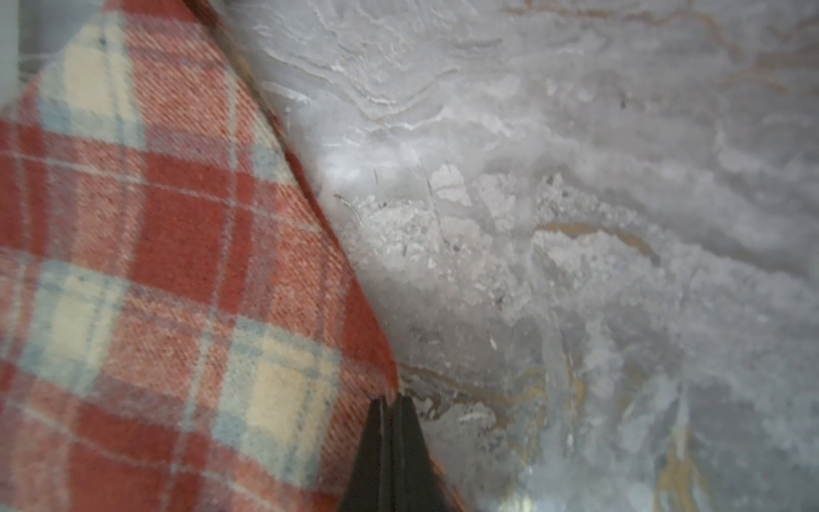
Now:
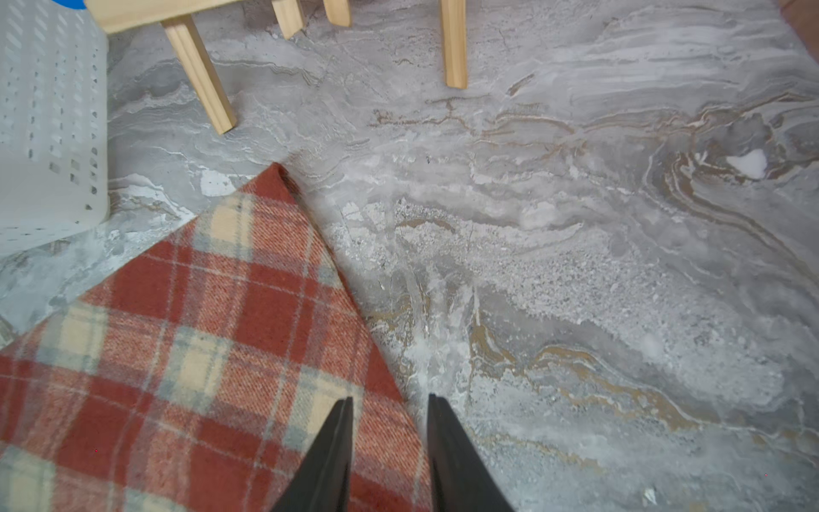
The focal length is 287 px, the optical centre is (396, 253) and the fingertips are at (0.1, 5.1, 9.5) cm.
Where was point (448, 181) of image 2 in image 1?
[662, 153]
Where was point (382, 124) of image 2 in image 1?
[534, 11]
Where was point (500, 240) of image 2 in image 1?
[758, 300]
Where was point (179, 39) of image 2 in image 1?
out of view
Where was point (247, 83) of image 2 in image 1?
out of view
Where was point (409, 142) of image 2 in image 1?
[587, 57]
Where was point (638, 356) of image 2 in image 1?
out of view
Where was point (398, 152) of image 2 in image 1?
[560, 77]
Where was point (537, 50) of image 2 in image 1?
out of view
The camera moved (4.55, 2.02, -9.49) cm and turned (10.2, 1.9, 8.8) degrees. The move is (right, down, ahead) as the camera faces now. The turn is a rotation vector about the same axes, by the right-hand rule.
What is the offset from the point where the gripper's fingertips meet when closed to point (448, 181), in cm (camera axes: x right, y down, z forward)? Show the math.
Match in image 1: (662, 153)
Lens distortion: small
Without the rotation = (662, 153) rotated by (-10.2, -1.9, -8.8) degrees = (618, 174)
Parallax in x = 618 − 448 = 170 px
Pixels from centre = 618 − 396 = 222 px
Depth = (focal length × move right − pixels from centre × move ahead) / parallax = (287 × 4.55 − 222 × (-9.49)) / 170 = (1305.85 − (-2106.78)) / 170 = 3412.63 / 170 = 20.1 cm
Right of the camera ≈ 3.7 cm
Down from the camera ≈ -4.7 cm
From the fingertips = (right, down, depth) − fingertips = (3.7, -4.7, 20.1) − (0.1, 5.1, 9.5) = (3.6, -9.8, 10.6) cm
Between the fingers? no
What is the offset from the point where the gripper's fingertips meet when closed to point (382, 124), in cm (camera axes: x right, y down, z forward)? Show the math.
Match in image 1: (534, 11)
Lens distortion: small
Without the rotation = (534, 11) rotated by (-10.2, -1.9, -8.8) degrees = (477, 75)
Parallax in x = 477 − 382 = 95 px
Pixels from centre = 477 − 396 = 81 px
Depth = (focal length × move right − pixels from centre × move ahead) / parallax = (287 × 4.55 − 81 × (-9.49)) / 95 = (1305.85 − (-768.69)) / 95 = 2074.54 / 95 = 21.8 cm
Right of the camera ≈ -1.0 cm
Down from the camera ≈ -9.1 cm
From the fingertips = (right, down, depth) − fingertips = (-1.0, -9.1, 21.8) − (0.1, 5.1, 9.5) = (-1.1, -14.2, 12.3) cm
Between the fingers? no
